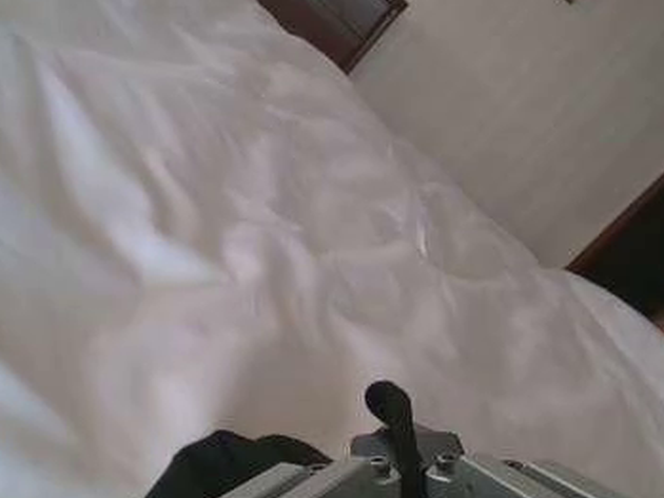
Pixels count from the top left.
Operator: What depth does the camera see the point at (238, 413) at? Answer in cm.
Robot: 28.3 centimetres
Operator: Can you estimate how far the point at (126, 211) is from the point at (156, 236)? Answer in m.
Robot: 0.017 metres
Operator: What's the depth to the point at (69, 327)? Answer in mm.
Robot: 259 millimetres
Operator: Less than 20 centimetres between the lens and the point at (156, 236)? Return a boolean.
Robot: false
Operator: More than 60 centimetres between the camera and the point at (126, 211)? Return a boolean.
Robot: false
